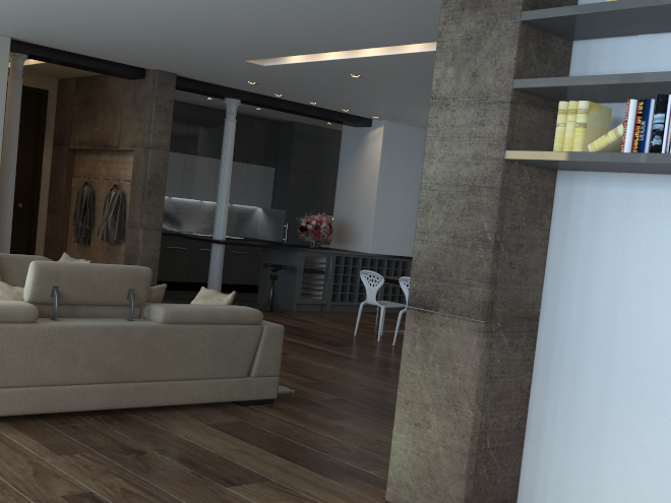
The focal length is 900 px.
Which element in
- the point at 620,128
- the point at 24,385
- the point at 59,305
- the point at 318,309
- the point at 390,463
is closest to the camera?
the point at 620,128

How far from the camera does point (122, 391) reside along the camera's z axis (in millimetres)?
5791

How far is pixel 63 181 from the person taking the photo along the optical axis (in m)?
13.4

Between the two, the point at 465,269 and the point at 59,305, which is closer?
the point at 465,269

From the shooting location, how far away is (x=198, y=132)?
15.0 meters

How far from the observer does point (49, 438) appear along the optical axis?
5121 mm

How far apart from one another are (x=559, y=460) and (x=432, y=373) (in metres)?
0.73

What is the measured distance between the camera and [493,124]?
4077mm

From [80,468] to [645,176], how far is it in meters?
3.09

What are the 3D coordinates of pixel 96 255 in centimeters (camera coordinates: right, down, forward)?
(-328, 6, 1268)

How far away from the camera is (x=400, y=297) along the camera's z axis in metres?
14.7

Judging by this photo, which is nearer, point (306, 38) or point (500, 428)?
point (500, 428)

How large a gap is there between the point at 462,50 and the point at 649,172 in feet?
3.47

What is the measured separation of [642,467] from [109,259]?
9.64 metres

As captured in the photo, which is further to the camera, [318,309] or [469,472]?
[318,309]

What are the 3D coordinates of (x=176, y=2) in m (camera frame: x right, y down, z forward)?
(-1.28, -2.02, 7.51)

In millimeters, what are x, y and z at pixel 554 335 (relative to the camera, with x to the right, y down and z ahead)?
(1045, 402, 4229)

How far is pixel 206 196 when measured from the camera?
1517 cm

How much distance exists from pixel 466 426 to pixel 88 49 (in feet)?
25.8

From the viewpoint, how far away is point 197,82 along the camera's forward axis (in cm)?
1214

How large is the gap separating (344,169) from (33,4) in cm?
692

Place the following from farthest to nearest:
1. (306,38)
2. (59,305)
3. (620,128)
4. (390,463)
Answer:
1. (306,38)
2. (59,305)
3. (390,463)
4. (620,128)

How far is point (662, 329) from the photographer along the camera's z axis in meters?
3.80
